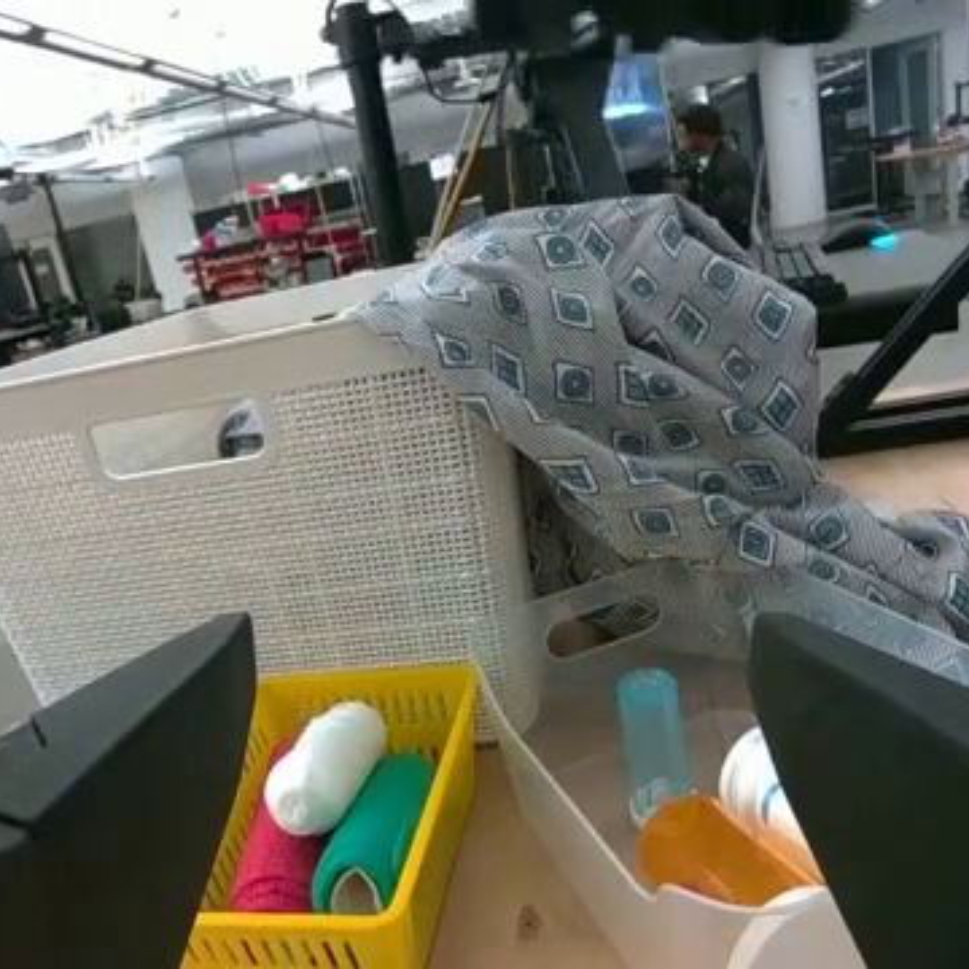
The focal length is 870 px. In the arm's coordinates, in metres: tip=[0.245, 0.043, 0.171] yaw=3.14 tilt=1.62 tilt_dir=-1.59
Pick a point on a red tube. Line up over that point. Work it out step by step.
Red tube: pixel (275, 868)
Where the gripper would land: below the picture
Error right in the picture ~ -0.101 m
Error up in the picture ~ 0.164 m
Picture right, in the arm's axes = (cos(yaw), sin(yaw)) = (cos(3.14), sin(3.14)) = (-1.000, 0.002)
Picture up, in the arm's axes = (-sin(yaw), cos(yaw)) = (-0.002, -1.000)
Move = error right * picture right + error up * picture up = -0.101 * (-1.000, 0.002) + 0.164 * (-0.002, -1.000) = (0.101, -0.164) m
Goal = tip + move = (0.245, 0.043) + (0.101, -0.164) = (0.346, -0.121) m
Distance to move = sqrt(0.101**2 + (-0.164)**2) = 0.193 m
Lined up to begin with (within 0.02 m)? 0.193 >= 0.02, so no
